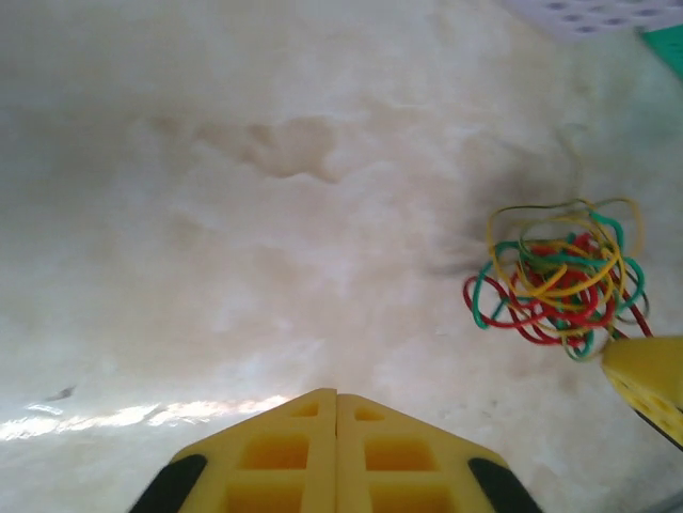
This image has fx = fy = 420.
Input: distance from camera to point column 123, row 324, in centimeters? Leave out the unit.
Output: 15.4
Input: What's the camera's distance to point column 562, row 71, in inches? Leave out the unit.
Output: 10.4
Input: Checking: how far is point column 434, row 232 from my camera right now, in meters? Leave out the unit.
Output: 0.226
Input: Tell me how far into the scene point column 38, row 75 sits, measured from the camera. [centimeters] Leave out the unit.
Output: 13.1
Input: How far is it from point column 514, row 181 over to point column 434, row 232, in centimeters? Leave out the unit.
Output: 7.1
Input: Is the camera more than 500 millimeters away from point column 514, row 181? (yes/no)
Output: no
